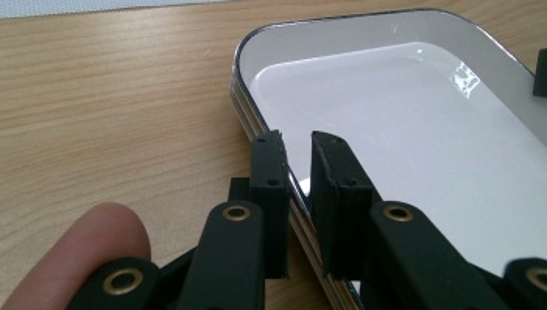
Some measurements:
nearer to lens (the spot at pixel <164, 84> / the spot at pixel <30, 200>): the spot at pixel <30, 200>
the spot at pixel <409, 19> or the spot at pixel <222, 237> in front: the spot at pixel <222, 237>
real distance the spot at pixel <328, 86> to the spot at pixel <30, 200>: 13.5cm
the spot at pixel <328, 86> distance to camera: 17.2cm
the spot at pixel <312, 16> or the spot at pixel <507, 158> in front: the spot at pixel <507, 158>
